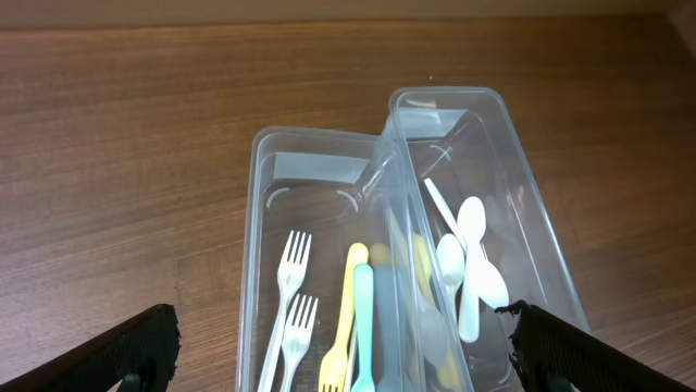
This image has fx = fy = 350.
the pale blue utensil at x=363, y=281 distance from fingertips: 26.5 cm
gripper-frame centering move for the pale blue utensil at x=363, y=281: 1.5 cm to the right; 16.0 cm down
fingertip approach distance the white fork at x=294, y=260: 22.4 cm
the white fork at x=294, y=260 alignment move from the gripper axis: 5.6 cm to the left; 14.5 cm down
